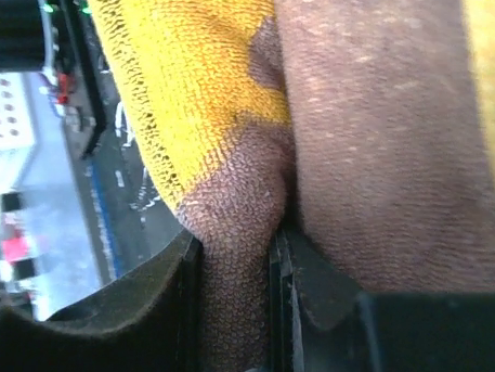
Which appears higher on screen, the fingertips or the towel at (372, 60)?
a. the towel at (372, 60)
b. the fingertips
a
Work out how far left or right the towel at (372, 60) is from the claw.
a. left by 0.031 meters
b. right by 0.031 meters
b
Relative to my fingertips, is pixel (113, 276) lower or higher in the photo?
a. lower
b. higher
a
